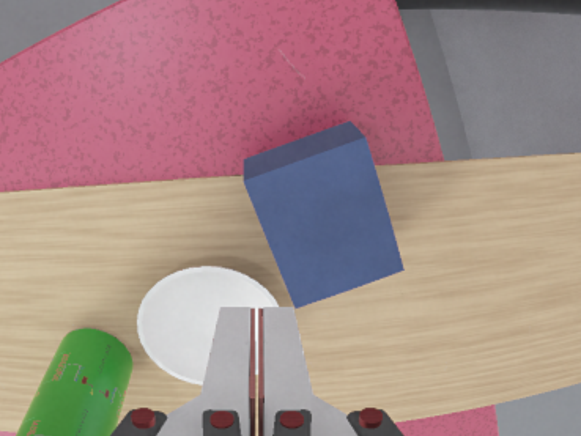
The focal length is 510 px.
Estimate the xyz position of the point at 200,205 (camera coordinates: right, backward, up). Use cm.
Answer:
(-5.1, -28.6, 0.7)

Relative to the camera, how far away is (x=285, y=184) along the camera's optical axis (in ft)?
0.803

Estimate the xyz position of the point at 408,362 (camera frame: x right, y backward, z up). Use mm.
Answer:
(84, -345, -104)

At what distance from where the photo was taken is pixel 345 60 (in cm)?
26.3

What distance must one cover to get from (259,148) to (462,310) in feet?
0.587

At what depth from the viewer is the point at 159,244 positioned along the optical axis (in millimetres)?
293

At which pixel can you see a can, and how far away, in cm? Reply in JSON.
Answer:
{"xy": [65, 424], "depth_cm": 22.9}

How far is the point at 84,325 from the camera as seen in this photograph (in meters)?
0.312

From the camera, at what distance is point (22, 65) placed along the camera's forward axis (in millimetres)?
246

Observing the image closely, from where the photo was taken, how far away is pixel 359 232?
258 mm

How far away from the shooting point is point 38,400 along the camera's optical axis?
0.244m

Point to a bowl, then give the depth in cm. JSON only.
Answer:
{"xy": [192, 317], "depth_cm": 31.0}

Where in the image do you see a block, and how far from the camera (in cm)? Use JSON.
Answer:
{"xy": [323, 213], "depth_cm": 25.2}

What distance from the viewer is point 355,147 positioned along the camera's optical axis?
0.240 m
